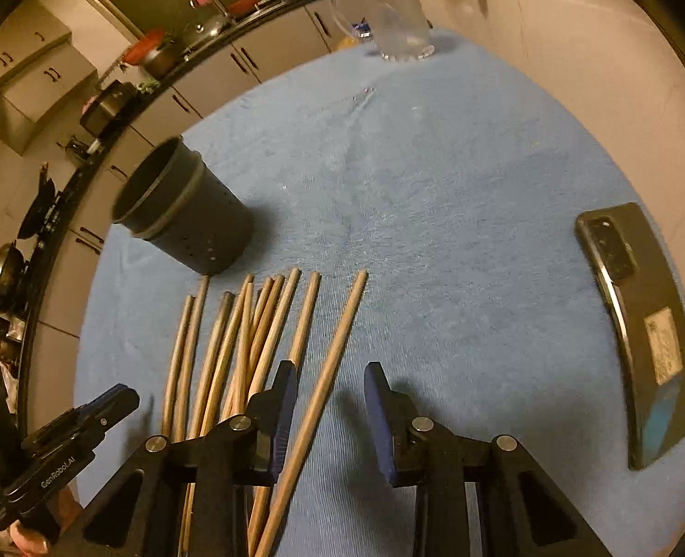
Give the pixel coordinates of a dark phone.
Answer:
(642, 327)

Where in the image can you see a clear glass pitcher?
(398, 18)

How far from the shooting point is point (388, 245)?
0.587 feet

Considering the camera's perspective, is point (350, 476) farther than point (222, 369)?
No

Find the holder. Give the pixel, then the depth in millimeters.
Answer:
(186,217), 171 millimeters

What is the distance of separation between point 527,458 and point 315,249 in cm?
17.5

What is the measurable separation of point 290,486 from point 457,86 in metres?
0.368

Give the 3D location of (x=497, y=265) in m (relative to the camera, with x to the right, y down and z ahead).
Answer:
(0.091, -0.009, 0.148)

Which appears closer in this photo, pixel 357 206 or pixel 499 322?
pixel 499 322

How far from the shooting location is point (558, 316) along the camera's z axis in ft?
0.403

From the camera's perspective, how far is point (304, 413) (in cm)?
15.0

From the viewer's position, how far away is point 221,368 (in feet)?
0.589

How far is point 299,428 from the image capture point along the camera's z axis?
0.486 feet

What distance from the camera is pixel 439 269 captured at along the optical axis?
0.527 feet

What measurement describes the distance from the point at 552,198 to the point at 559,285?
6.5 cm

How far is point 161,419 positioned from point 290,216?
207 millimetres

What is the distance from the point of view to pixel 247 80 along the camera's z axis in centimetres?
106.8

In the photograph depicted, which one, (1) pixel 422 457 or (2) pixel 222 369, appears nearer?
(1) pixel 422 457

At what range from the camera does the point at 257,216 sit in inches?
9.34

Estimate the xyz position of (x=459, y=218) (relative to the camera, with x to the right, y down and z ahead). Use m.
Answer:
(0.075, -0.039, 0.169)
